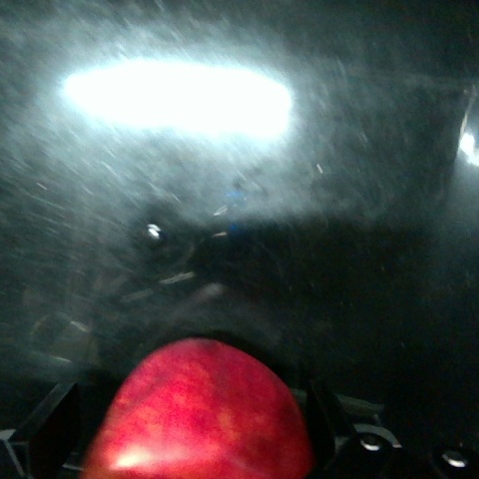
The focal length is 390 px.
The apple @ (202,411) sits 6.0 cm from the gripper's fingertips.
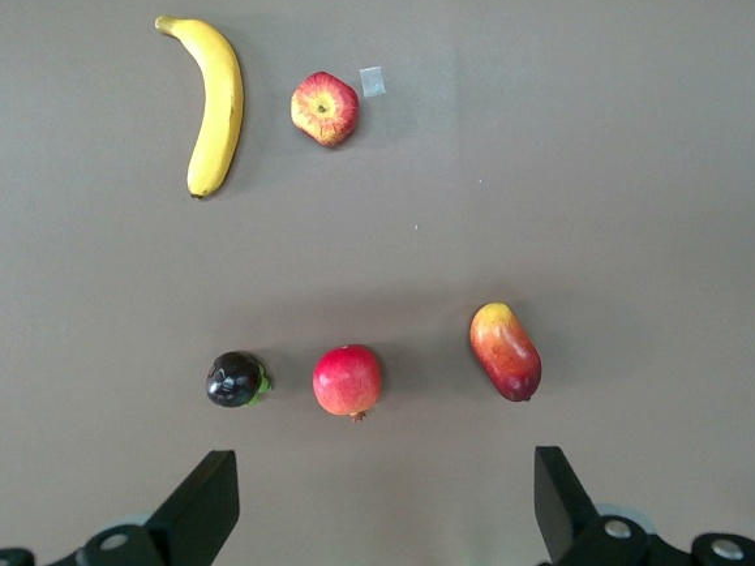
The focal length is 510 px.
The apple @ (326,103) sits 41.8 cm from the gripper's fingertips.
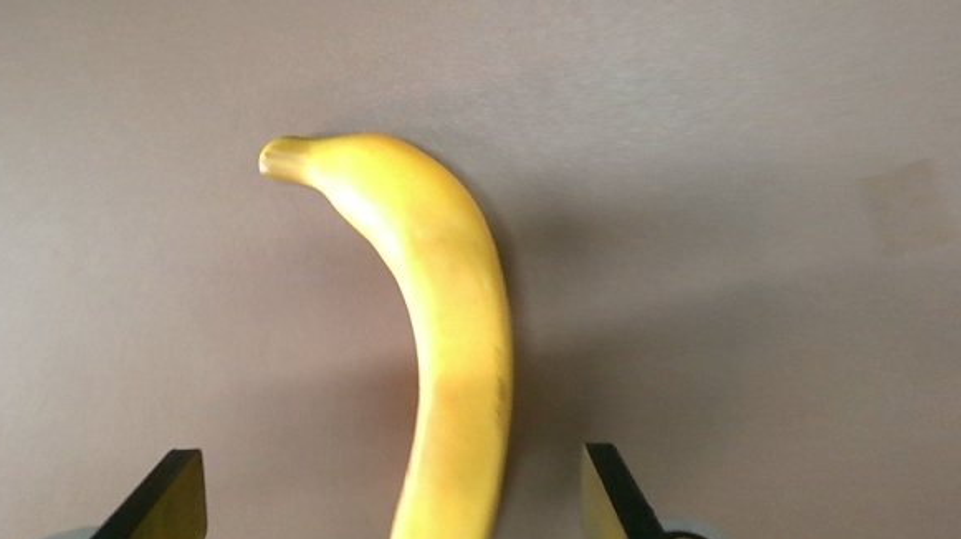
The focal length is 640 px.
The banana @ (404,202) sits 8.7 cm from the gripper's fingertips.
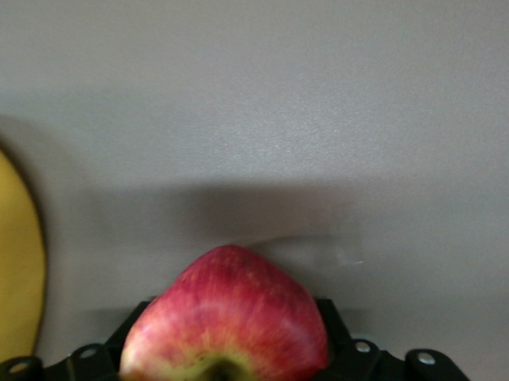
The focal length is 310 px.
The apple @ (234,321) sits 7.9 cm from the gripper's fingertips.
